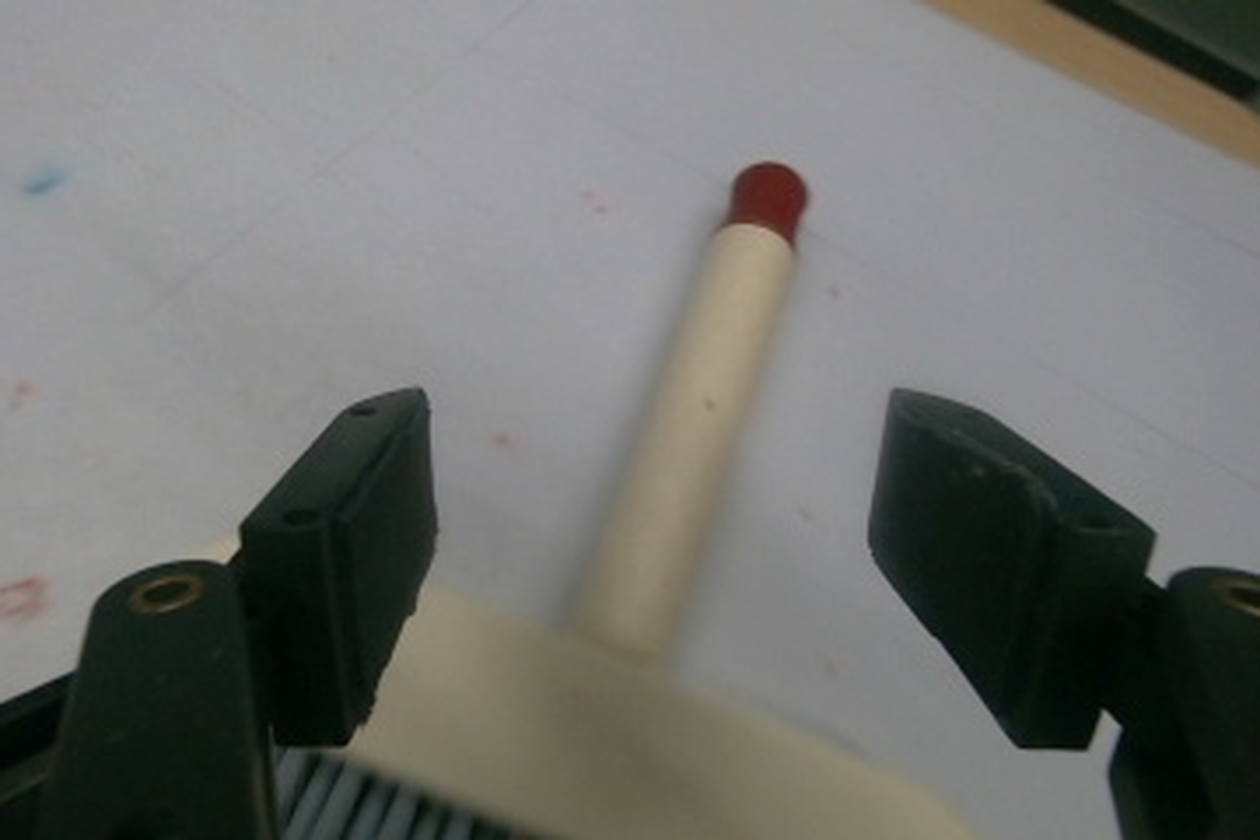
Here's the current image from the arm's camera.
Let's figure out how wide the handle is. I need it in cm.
about 2.1 cm
